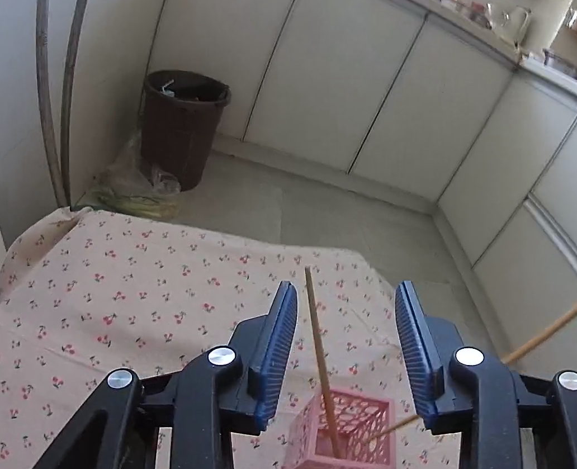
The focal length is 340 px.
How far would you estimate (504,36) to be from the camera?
1090mm

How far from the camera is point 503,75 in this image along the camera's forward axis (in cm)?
95.9

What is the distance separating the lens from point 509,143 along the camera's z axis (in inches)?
37.31

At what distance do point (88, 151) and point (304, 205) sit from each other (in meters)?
0.72

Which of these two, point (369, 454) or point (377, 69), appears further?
point (377, 69)

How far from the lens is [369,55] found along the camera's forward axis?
3.172 ft

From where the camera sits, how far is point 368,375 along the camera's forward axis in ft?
1.36

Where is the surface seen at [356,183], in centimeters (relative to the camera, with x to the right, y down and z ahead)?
(25.8, -19.5, 129.2)

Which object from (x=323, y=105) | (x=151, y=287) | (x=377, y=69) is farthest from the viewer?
(x=323, y=105)

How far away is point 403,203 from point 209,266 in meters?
1.05

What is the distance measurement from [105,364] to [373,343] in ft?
1.15

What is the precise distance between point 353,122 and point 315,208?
32.7 cm

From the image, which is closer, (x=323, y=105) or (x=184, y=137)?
(x=184, y=137)

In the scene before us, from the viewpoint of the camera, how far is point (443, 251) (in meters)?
1.23

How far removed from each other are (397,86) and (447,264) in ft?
2.19

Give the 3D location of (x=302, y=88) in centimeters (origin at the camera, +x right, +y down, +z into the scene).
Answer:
(3.4, -47.2, 104.8)

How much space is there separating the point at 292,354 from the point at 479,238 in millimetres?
895

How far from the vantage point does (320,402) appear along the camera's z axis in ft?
0.90

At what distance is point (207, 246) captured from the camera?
50.6 centimetres

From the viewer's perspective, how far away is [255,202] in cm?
109.9

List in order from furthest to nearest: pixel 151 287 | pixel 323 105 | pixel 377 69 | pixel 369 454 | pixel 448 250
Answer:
pixel 448 250
pixel 323 105
pixel 377 69
pixel 151 287
pixel 369 454

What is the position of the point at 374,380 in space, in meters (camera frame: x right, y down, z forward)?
(0.106, 0.195, 0.415)

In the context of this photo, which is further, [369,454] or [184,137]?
[184,137]
